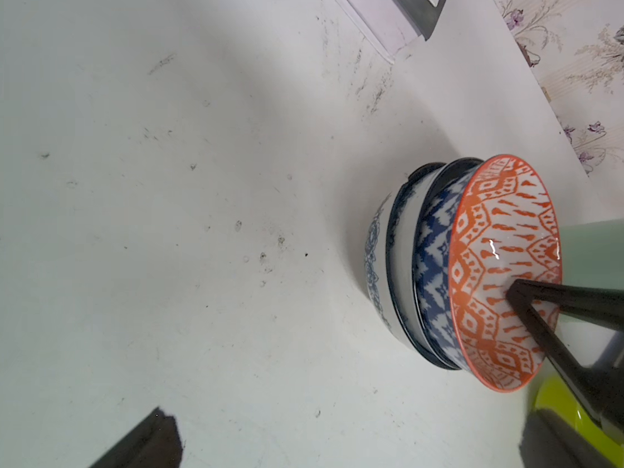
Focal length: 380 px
In this picture, how far from the camera is the diamond-patterned bowl at pixel (503, 228)? (Unit: cm) Roughly is fine. 25
Is the diamond-patterned bowl at pixel (503, 228) to the gripper's left or to its right? right
